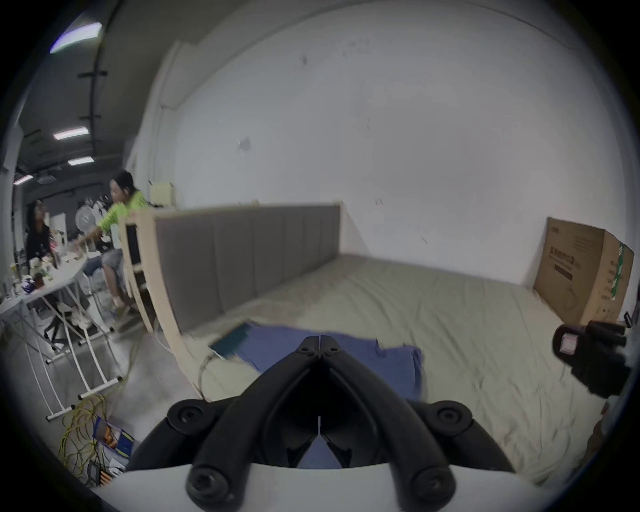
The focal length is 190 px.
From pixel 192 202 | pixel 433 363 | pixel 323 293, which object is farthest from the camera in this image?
pixel 192 202

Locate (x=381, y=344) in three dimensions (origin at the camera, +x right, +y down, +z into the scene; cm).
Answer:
(16.6, 23.7, 46.1)

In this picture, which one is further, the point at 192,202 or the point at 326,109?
the point at 192,202

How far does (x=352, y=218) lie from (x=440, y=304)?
33.14 inches

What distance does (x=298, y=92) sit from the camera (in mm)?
1240

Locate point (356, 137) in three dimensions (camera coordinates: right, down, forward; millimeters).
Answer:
(253, -840, 1144)

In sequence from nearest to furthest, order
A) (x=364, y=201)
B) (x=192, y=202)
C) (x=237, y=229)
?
(x=237, y=229)
(x=364, y=201)
(x=192, y=202)

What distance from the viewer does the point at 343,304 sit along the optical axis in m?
0.671

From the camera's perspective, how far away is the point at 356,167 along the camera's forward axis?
1.204 m

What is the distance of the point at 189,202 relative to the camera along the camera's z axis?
2.472 metres

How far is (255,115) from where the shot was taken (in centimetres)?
150.5

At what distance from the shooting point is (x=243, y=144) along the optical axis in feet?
5.438

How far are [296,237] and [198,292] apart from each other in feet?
1.651

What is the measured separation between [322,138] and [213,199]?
1.618 meters

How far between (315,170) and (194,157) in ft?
7.199

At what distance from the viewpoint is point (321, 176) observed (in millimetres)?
1348

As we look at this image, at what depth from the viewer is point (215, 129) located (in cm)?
183.9

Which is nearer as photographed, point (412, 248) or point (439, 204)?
point (439, 204)

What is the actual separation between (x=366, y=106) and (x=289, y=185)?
879mm

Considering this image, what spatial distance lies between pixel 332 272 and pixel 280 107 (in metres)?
1.554

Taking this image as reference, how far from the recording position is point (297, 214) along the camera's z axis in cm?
84.9

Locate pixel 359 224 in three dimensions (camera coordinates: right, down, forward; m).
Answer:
(0.274, -0.224, 1.296)

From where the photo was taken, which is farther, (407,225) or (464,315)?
(407,225)
